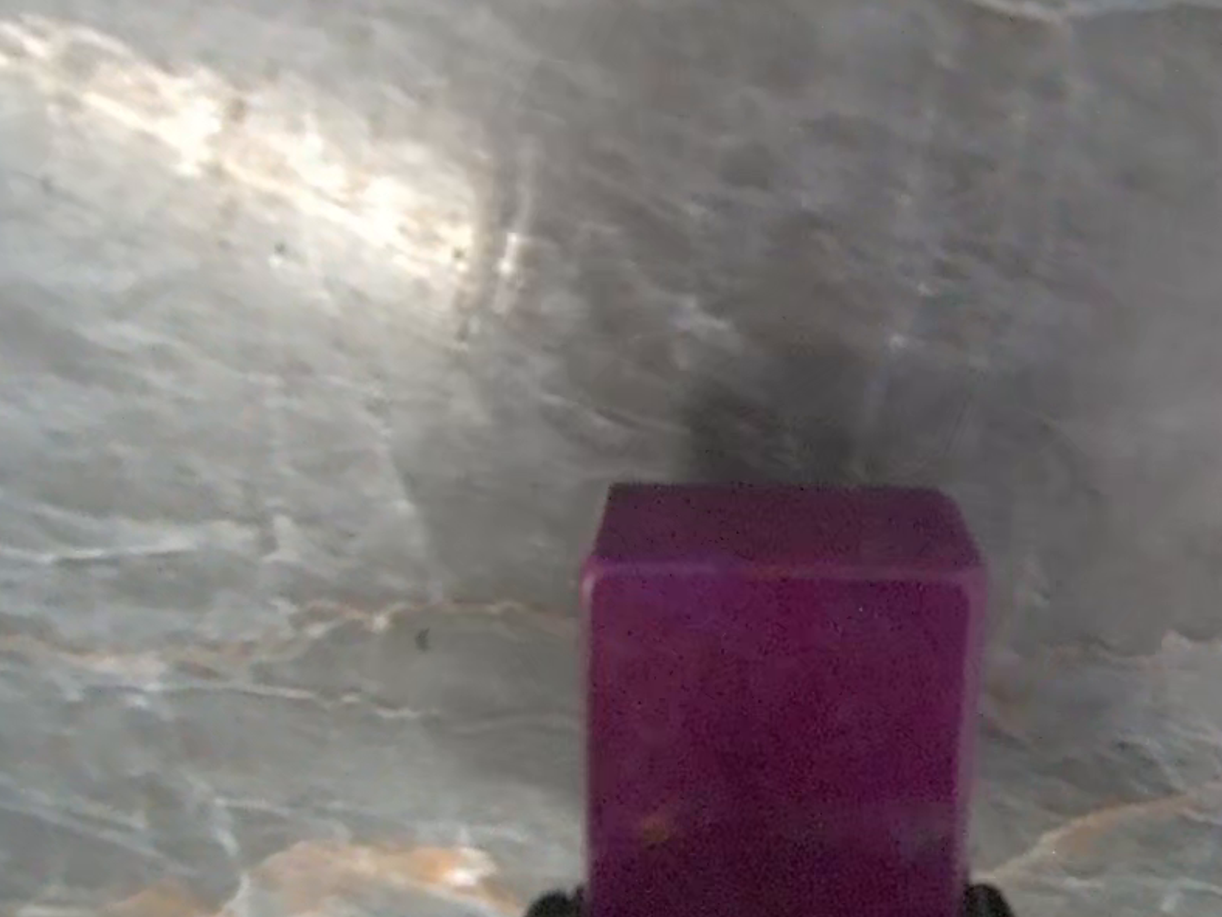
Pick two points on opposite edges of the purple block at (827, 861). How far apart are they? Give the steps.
Actual span ≈ 2.8 cm
Endpoints: (590, 860), (964, 862)
Span in the image = sqrt((964 - 590)^2 + (862 - 860)^2) = 374 px
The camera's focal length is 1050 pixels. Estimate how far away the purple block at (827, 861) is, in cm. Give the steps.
Depth = focal length * actual span / span in the image = 1050 * 2.8 / 374 = 7.9 cm
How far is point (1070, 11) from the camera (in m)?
0.080
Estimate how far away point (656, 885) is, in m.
0.080
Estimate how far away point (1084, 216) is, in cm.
8.6
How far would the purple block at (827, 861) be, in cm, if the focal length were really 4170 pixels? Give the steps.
Depth = focal length * actual span / span in the image = 4170 * 2.8 / 374 = 31.2 cm
